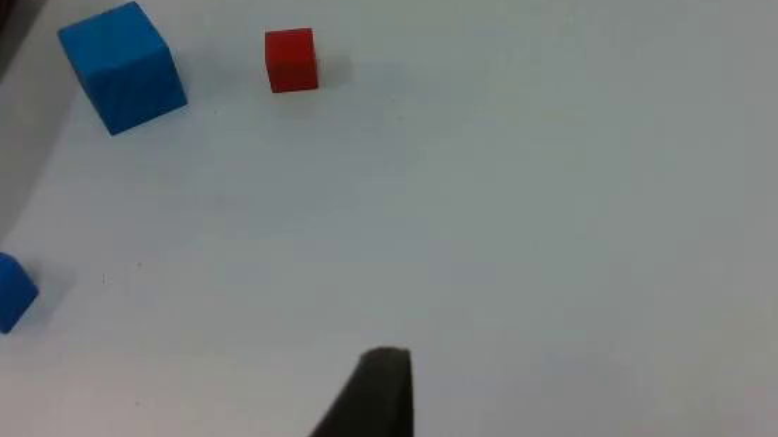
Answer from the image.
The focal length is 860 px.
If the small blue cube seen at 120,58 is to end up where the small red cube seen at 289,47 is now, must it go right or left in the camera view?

right

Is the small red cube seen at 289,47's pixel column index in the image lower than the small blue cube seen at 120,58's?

no

